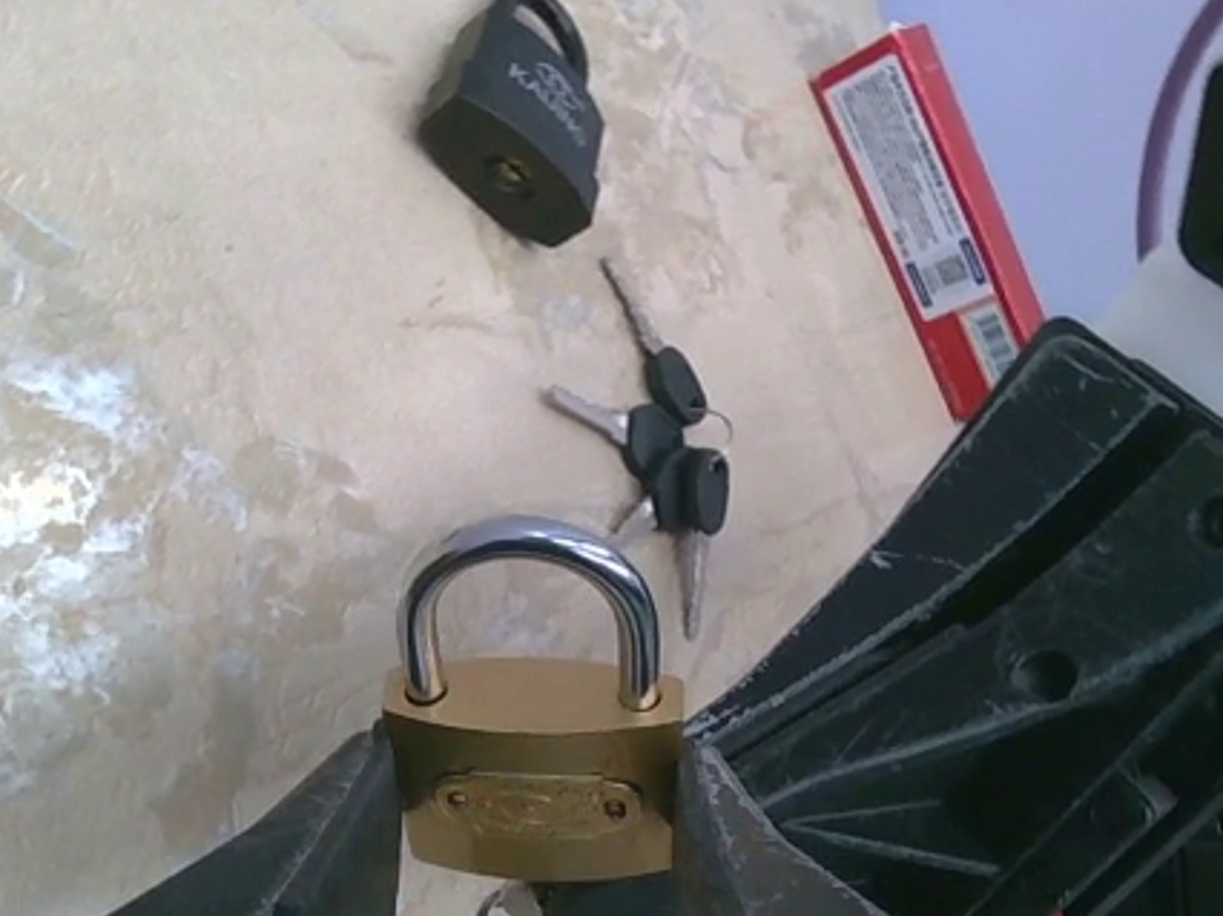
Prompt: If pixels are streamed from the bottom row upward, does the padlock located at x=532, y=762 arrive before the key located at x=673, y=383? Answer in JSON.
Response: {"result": "yes"}

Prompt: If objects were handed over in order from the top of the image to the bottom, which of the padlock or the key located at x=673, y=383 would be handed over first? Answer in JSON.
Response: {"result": "the key"}

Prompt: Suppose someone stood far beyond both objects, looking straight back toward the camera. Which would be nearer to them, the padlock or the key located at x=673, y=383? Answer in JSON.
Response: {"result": "the key"}

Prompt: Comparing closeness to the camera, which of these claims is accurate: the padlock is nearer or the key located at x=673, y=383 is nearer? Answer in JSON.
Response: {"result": "the padlock is nearer"}

